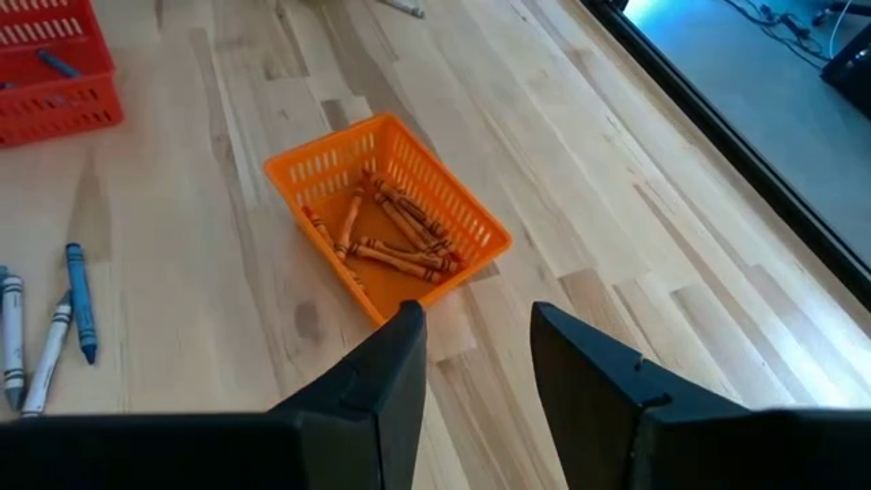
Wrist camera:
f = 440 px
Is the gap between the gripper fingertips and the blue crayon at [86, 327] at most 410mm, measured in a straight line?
yes
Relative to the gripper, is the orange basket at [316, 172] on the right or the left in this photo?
left
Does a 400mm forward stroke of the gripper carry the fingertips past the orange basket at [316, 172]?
yes
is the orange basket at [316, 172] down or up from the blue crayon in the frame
up
